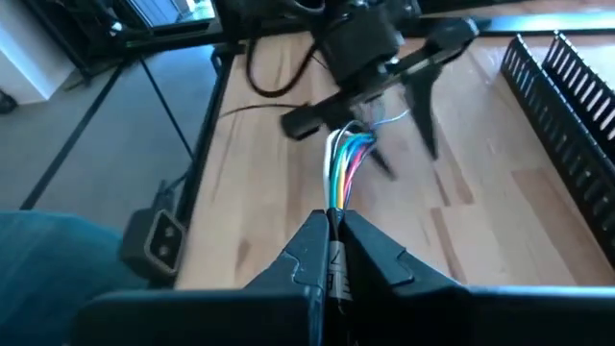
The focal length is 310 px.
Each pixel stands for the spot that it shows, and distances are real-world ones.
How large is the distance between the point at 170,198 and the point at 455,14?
53.1cm

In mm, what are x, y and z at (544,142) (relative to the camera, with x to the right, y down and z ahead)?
(244, -31, 314)

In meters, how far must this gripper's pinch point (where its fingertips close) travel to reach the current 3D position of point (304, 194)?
0.210

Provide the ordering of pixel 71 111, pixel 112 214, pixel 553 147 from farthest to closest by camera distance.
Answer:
pixel 71 111 > pixel 112 214 > pixel 553 147

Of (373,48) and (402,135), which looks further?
(402,135)

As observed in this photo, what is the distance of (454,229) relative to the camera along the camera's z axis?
0.271 m

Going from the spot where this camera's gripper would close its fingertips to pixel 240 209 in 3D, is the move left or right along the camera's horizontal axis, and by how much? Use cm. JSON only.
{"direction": "left", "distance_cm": 7.7}

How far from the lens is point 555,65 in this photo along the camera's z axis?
369 mm

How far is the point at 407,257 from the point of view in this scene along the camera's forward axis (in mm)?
70

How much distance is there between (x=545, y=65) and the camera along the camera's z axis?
1.275 feet

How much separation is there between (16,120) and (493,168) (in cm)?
293.7

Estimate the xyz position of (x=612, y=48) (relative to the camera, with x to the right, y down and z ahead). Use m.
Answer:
(0.403, -0.164, 0.406)

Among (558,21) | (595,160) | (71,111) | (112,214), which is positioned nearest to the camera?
(595,160)

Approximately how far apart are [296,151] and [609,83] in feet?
1.247

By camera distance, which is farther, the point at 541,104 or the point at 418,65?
the point at 541,104

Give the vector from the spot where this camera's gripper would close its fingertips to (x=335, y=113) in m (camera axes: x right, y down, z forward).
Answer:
(0.016, -0.071, 0.164)

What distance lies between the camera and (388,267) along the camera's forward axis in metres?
0.065

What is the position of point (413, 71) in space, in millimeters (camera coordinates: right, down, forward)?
(91, -86, 261)

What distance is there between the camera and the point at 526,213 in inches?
10.64

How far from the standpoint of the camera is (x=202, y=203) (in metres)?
0.329

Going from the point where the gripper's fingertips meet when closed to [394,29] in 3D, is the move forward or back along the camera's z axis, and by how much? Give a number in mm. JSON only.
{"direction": "forward", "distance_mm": 119}

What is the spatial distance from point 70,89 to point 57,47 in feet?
1.231

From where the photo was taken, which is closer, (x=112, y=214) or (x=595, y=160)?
(x=595, y=160)

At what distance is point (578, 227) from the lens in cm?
25.6

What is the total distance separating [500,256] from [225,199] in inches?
10.18

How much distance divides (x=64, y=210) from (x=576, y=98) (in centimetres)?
193.9

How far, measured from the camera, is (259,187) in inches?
13.08
